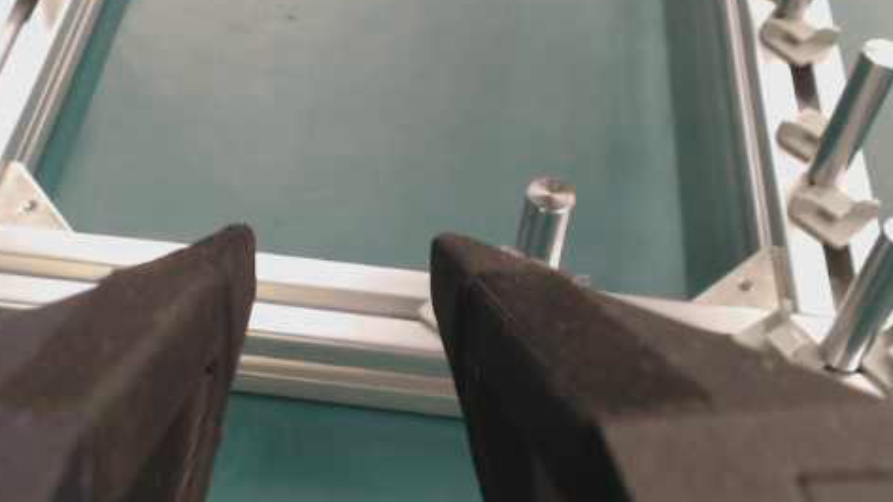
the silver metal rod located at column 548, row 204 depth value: 0.308 meters
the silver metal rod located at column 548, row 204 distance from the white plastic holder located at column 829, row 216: 0.107 meters
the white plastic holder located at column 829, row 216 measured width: 0.022 meters
